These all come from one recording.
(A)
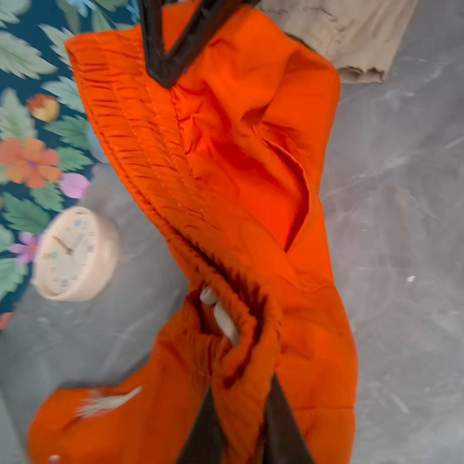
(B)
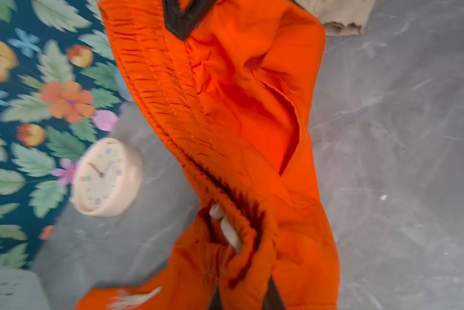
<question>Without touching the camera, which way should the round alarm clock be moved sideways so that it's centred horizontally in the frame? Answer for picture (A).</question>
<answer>right</answer>
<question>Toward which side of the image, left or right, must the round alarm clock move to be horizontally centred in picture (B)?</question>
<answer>right</answer>
